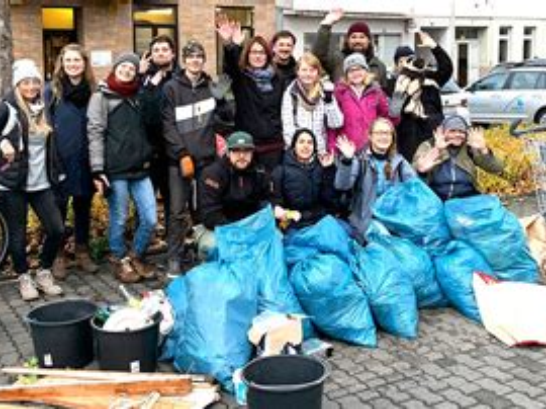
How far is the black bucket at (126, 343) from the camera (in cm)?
458.2
